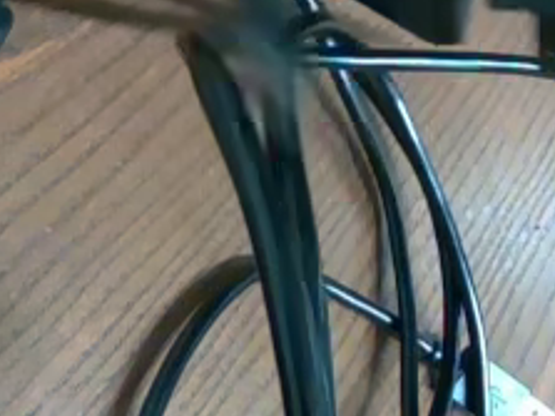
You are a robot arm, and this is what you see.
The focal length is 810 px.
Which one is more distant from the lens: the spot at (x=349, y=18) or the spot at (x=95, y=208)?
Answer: The spot at (x=349, y=18).
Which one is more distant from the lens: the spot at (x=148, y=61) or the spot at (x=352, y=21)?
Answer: The spot at (x=352, y=21).
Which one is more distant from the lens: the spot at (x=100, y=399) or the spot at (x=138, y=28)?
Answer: The spot at (x=138, y=28).
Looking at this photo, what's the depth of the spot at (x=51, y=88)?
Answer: ~16.4 centimeters.
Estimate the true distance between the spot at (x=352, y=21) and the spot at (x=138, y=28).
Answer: ~7.0 centimeters.
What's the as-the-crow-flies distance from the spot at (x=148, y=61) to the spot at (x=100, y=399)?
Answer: ~7.3 centimeters.
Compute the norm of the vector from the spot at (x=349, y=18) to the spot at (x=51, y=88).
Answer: ~9.5 centimeters.
